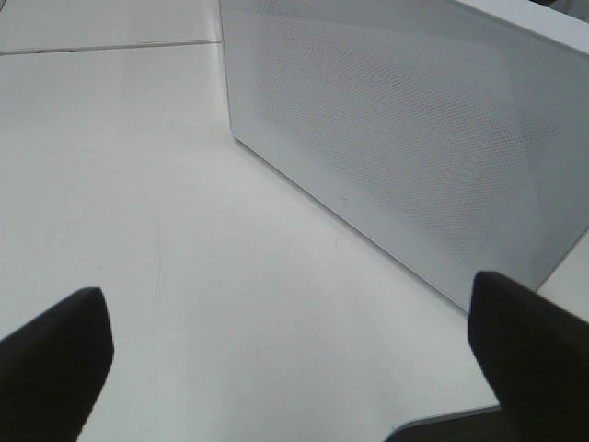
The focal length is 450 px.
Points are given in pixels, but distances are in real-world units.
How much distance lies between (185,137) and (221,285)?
0.715 ft

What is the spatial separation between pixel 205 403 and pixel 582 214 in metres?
0.294

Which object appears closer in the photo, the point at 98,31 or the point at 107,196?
the point at 107,196

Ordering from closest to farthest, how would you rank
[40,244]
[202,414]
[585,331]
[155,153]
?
[585,331] → [202,414] → [40,244] → [155,153]

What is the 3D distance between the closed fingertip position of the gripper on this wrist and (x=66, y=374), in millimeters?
54

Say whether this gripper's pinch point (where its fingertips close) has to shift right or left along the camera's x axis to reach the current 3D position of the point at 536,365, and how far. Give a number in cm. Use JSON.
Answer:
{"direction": "right", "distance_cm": 5.0}

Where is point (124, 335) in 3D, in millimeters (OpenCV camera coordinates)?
(-143, 115, 390)

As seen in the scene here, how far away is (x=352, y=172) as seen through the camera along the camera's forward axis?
1.358 feet

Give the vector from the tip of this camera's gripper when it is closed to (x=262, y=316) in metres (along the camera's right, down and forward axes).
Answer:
(-0.027, 0.071, 0.284)

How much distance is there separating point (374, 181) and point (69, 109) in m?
0.417

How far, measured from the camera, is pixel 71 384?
0.332ft

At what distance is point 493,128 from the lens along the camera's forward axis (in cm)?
28.7

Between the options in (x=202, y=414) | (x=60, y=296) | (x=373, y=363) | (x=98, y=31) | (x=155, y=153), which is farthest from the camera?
(x=98, y=31)

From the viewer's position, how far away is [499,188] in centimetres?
30.7

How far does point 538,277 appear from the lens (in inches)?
12.64

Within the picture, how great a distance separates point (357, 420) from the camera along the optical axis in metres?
0.350

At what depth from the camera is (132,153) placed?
53.8cm

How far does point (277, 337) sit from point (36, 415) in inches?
12.41

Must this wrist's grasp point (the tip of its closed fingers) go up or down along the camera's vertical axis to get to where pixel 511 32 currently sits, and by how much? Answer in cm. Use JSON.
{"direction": "up", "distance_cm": 12.3}

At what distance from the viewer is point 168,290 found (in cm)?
41.9

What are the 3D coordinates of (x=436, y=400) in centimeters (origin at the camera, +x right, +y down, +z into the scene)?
(11.4, 15.8, 36.3)

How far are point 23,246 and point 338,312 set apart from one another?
31.0cm

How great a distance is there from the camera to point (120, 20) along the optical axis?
2.430 feet

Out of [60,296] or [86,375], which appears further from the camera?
[60,296]

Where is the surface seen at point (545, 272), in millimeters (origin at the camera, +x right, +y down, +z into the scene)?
(173, 49, 315)

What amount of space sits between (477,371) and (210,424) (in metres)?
0.219
